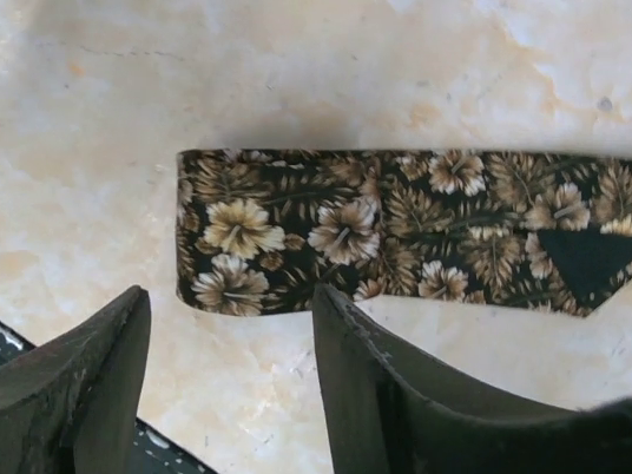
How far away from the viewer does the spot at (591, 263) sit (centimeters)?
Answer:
26.2 cm
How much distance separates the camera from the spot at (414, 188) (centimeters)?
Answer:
24.4 cm
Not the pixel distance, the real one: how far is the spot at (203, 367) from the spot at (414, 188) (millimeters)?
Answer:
137 mm
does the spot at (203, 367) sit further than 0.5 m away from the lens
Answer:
nope
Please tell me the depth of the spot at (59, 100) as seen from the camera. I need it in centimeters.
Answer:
22.6 cm
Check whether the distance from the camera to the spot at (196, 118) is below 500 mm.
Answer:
yep
